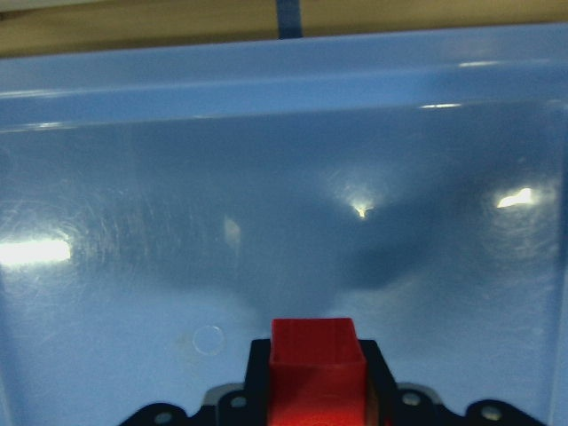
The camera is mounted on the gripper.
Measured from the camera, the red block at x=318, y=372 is 0.133 m away.
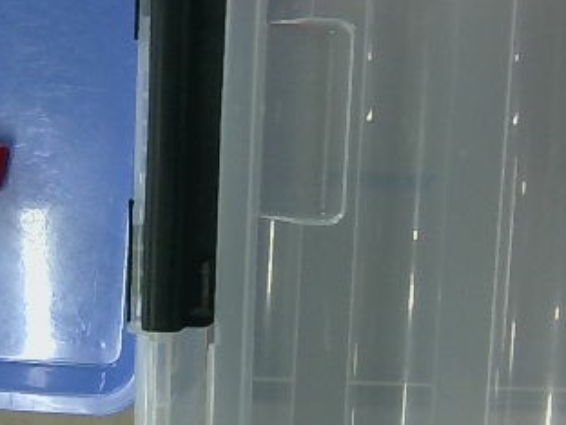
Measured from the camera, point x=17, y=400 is 0.504 m away.
